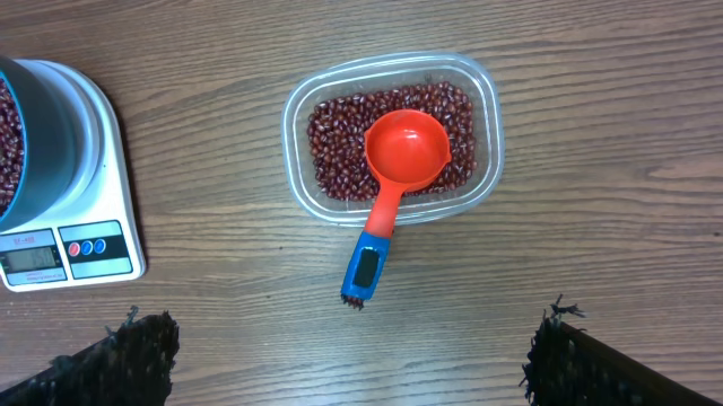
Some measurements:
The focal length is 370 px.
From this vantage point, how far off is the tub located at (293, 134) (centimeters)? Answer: It's about 27.5 centimetres away.
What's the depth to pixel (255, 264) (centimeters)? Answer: Estimated at 36.2 centimetres.
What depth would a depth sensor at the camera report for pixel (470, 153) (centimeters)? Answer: 29.3 centimetres, roughly.
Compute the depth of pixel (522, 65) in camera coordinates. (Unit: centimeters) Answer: I'd say 32.1 centimetres.
